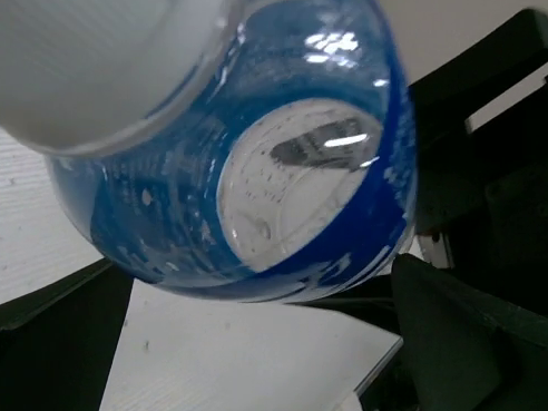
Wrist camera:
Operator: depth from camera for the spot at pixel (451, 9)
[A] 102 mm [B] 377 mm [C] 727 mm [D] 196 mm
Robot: C
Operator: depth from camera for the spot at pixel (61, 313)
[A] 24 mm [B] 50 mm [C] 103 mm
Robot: C
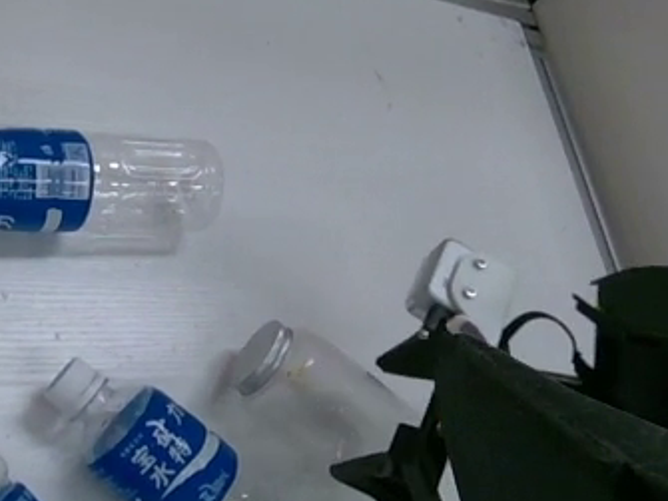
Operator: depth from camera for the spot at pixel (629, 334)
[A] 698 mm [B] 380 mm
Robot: B
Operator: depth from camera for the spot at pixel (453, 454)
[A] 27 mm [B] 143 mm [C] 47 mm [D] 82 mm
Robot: B
